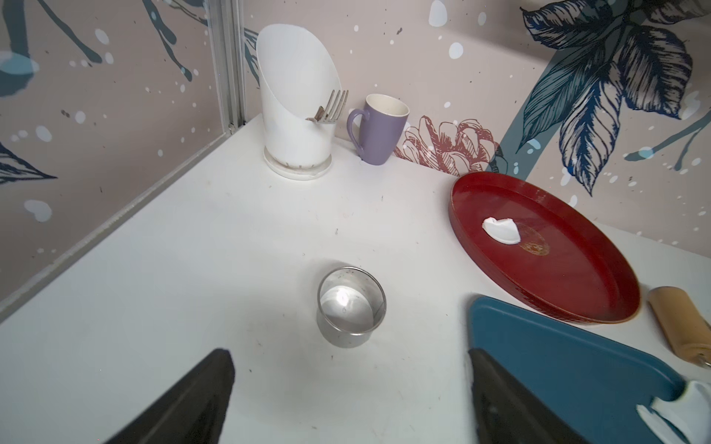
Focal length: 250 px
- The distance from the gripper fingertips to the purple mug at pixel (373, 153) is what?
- The gap between the jaw tips and the purple mug at pixel (373, 153) is about 411 mm.
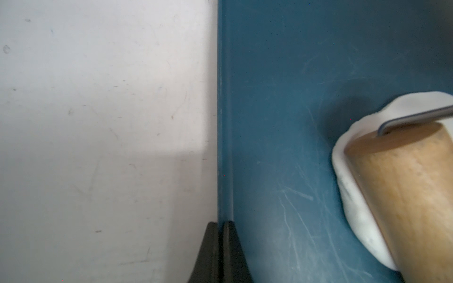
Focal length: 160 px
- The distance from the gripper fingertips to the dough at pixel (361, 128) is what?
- The gap between the jaw tips and the dough at pixel (361, 128) is about 103 mm.
